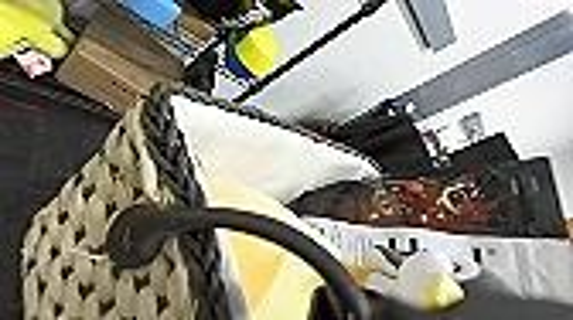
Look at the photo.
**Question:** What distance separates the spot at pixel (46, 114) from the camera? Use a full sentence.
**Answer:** Seen from the camera, the spot at pixel (46, 114) lies at a depth of 88.5 centimeters.

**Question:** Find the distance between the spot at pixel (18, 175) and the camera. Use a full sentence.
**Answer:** From where the picture was taken, the spot at pixel (18, 175) is about 77.7 centimeters away.

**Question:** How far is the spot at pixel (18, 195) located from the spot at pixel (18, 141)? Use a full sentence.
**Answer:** The distance separating the spot at pixel (18, 195) and the spot at pixel (18, 141) is roughly 15.2 centimeters.

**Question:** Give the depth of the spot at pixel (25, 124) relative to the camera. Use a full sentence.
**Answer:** The estimated depth of the spot at pixel (25, 124) from the camera is 83.3 centimeters.

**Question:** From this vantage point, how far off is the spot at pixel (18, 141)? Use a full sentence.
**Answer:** The photo places the spot at pixel (18, 141) at a depth of 80.4 centimeters.

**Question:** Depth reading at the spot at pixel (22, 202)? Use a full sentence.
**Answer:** The photo places the spot at pixel (22, 202) at a depth of 76.1 centimeters.

